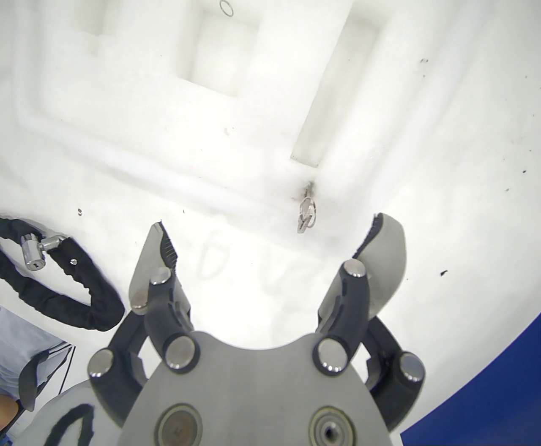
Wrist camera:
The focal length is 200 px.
Let me know the depth of the key at [306, 213]. Give it in centimetres. Return JSON.
=> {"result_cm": 15.3}
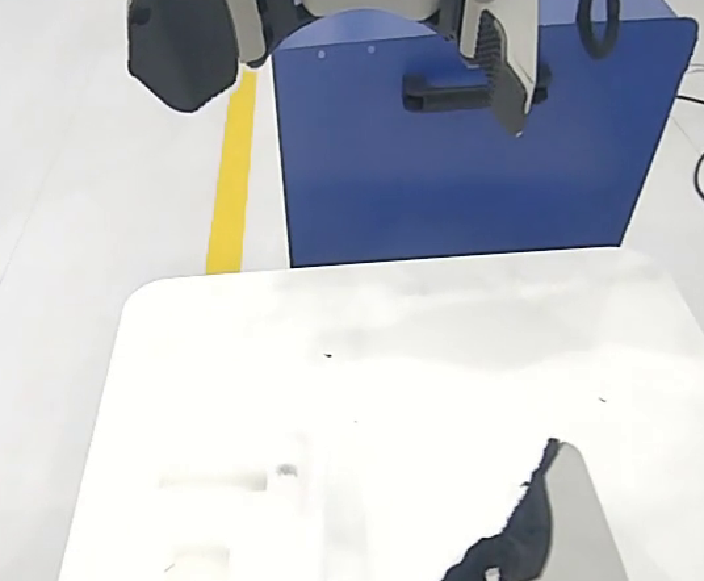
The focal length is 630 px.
Let me know the depth of the blue cabinet at [462, 153]. Give it in centimetres. Return JSON.
=> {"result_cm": 76.5}
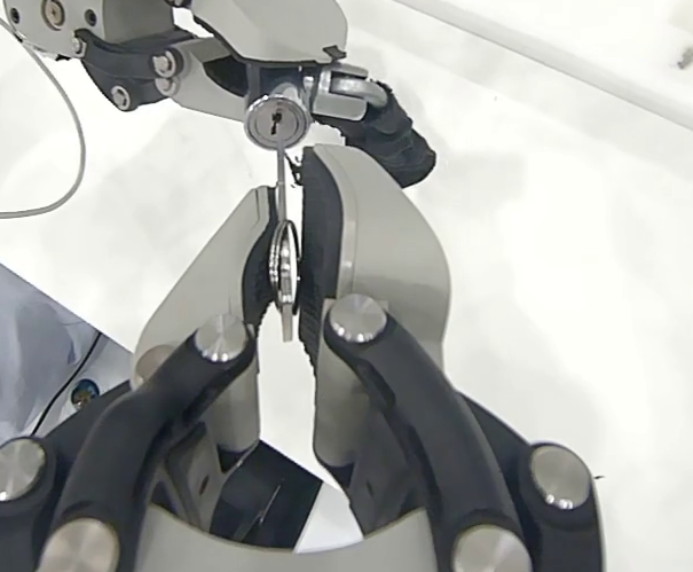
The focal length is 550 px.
Let me know the depth of the silver key at [284, 259]. Give it in centimetres. Return JSON.
=> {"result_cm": 11.4}
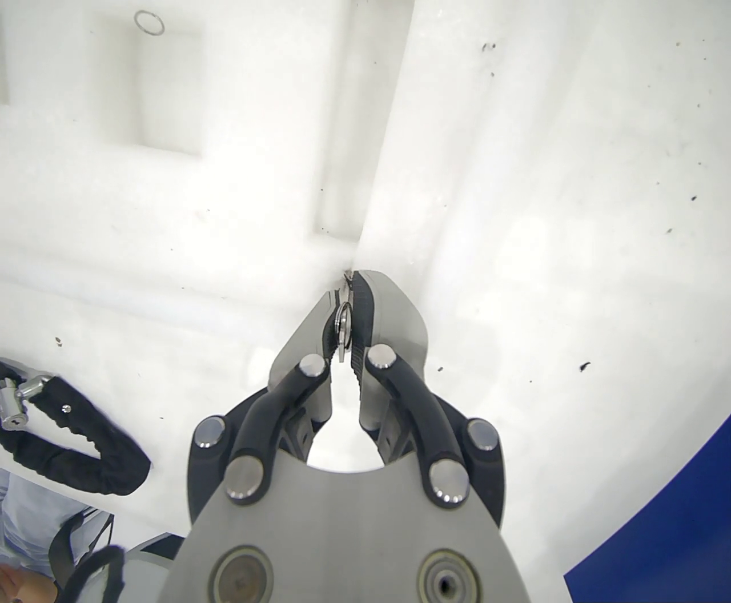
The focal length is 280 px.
Let me know the depth of pixel [290, 410]. Give it in centimetres. Return JSON.
=> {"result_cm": 7.3}
